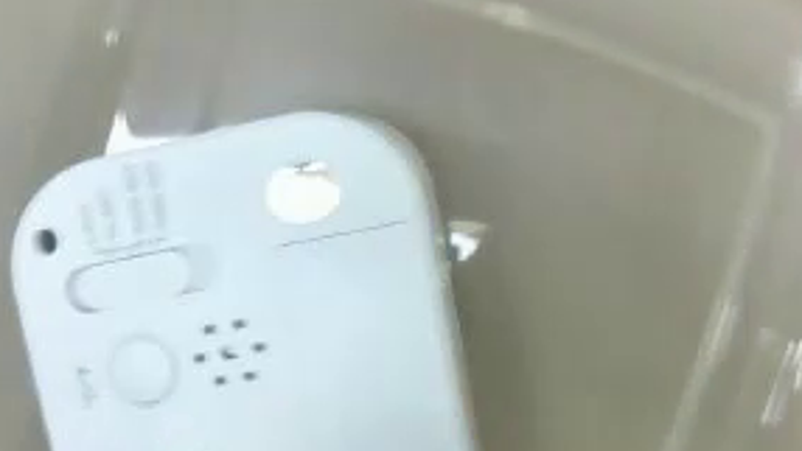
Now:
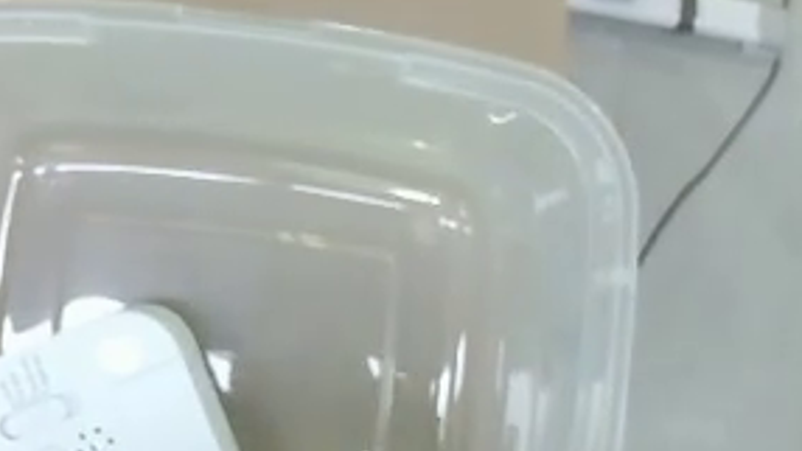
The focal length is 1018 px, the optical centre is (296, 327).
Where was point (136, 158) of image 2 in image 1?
out of view
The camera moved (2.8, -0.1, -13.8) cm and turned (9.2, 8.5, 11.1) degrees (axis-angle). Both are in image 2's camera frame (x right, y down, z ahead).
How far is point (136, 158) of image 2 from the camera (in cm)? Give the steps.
Match in image 1: out of view, so can't triangulate
Depth ≈ 34.0 cm
